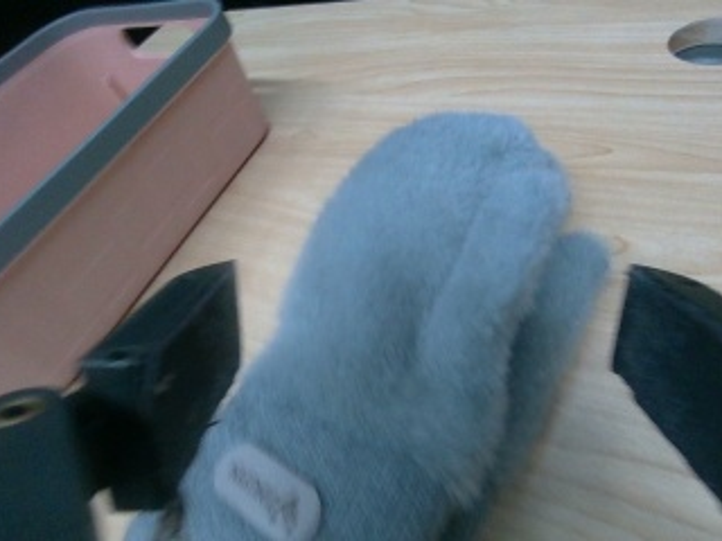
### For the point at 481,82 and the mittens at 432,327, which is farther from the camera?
point at 481,82

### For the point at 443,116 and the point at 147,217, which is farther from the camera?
point at 147,217

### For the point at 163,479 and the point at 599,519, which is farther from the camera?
point at 599,519

